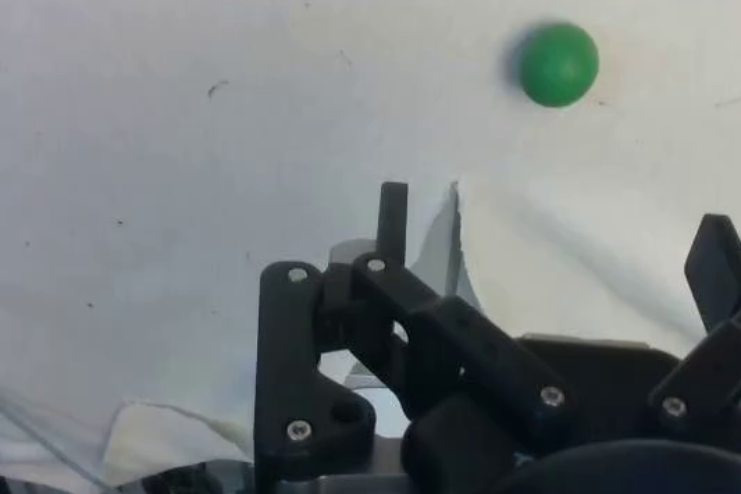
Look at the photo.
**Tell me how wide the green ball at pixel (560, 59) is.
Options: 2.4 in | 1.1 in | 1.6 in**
1.6 in

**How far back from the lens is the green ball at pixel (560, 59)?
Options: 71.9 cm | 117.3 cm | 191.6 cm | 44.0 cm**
44.0 cm

